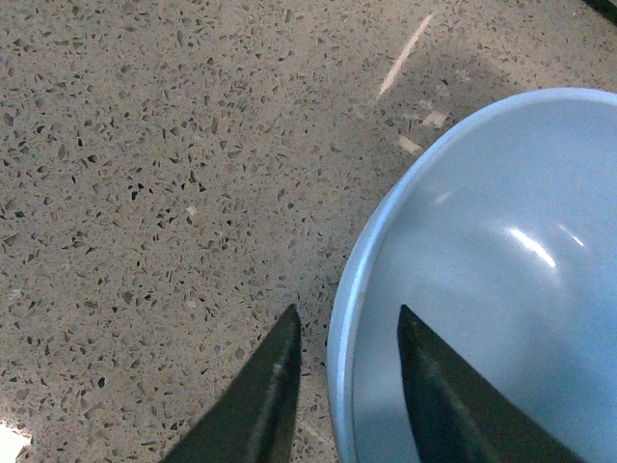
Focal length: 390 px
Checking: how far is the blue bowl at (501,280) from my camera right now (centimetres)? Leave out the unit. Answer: 14.7
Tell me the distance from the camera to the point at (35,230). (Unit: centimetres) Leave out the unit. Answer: 11.4
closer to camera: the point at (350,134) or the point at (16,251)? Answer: point at (16,251)
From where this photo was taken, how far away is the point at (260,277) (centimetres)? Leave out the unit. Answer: 12.9
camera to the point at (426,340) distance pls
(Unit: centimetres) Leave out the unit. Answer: 8.1
